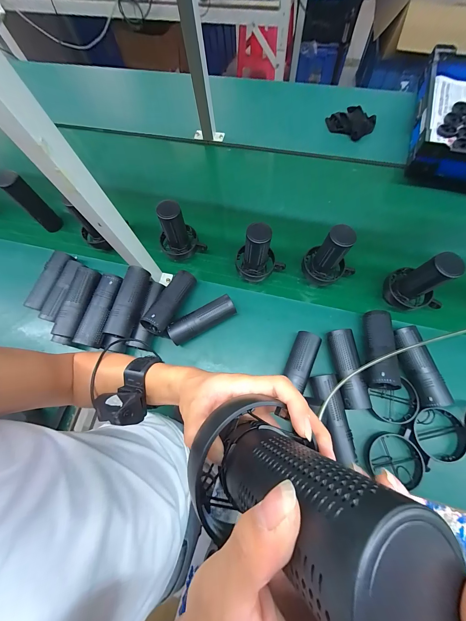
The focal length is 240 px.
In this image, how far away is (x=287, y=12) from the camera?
1.087 metres

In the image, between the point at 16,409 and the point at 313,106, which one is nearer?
the point at 16,409

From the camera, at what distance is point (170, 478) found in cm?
37.0

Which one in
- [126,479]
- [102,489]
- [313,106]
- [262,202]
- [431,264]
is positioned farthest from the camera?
[313,106]

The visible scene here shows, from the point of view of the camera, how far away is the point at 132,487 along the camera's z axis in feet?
0.976

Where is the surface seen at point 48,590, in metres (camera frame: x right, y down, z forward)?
(-0.139, 0.211, 0.182)

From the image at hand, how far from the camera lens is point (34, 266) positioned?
0.733 metres

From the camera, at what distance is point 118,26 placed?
1803mm

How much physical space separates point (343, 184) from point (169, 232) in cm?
62.8

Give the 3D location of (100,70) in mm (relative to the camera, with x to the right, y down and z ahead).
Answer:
(-554, -1000, 1007)

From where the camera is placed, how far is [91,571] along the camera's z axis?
215mm

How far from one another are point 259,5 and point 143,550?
74.63 inches

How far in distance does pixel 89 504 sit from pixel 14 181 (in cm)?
77.3

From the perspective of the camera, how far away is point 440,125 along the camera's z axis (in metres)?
0.758

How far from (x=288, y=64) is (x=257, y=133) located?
4.214ft

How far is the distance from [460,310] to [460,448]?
30.9cm

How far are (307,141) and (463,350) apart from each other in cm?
116.7

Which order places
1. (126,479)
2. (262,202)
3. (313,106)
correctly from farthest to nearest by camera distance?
(313,106) > (262,202) > (126,479)

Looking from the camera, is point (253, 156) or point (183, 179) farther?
point (183, 179)

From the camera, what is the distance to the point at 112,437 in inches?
13.31

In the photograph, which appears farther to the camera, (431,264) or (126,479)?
(431,264)

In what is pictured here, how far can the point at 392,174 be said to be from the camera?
0.760 metres

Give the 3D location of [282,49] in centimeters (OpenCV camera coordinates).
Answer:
(24.4, -130.2, 120.4)
